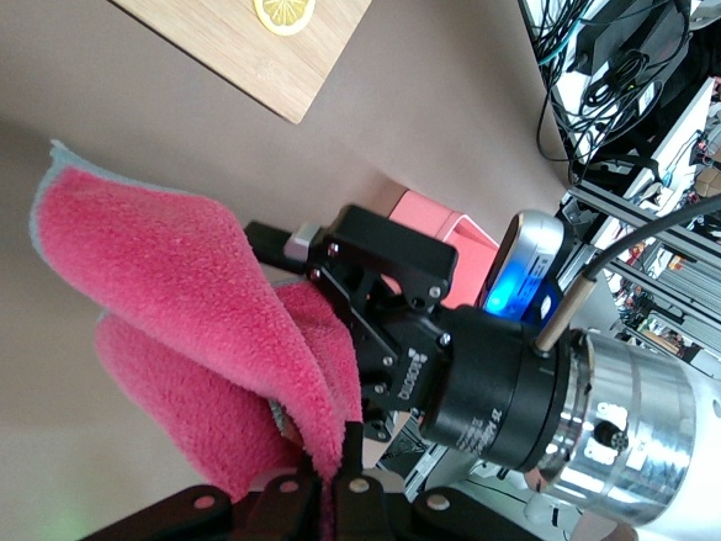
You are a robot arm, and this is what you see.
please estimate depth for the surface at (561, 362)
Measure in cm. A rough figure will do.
Roughly 22 centimetres.

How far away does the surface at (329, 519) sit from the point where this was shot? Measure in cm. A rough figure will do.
Roughly 13 centimetres.

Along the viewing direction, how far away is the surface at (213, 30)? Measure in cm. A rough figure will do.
Roughly 38 centimetres.

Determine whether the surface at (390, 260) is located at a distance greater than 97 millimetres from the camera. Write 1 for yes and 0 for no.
1

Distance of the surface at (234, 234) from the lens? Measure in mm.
Roughly 150 millimetres.

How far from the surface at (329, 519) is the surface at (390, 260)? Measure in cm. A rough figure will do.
Roughly 11 centimetres.

